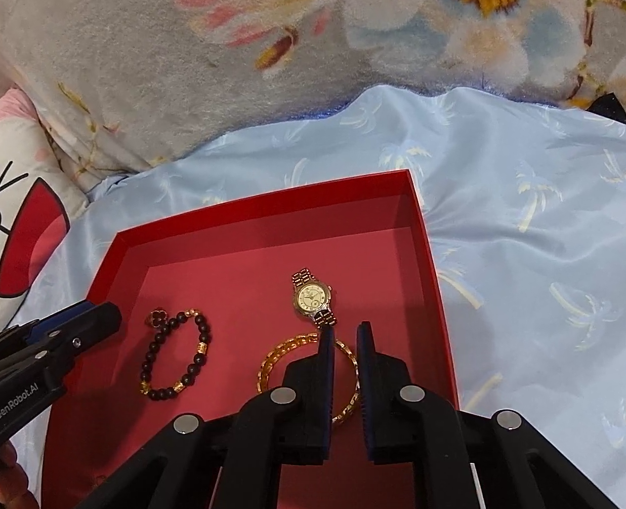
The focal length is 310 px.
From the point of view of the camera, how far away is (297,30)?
0.226m

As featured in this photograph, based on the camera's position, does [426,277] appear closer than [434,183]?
Yes

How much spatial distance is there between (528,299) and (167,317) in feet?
0.811

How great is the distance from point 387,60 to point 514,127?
0.127 meters

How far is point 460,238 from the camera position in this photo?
0.613 ft

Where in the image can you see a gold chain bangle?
[285,349]

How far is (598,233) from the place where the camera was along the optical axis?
140mm

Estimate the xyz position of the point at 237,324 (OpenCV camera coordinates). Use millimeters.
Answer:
(-50, 46, 200)

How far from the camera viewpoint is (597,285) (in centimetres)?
12.9

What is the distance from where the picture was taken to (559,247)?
151mm

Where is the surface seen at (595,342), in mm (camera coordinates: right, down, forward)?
(152, 49, 113)

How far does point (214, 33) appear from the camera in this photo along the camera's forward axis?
0.231 m

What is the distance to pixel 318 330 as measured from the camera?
180mm

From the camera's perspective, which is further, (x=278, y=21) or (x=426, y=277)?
(x=278, y=21)

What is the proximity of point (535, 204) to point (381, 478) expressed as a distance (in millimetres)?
185

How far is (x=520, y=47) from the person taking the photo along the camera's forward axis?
0.186 metres

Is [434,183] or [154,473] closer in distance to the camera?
[154,473]

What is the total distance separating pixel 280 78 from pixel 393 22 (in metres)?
0.123
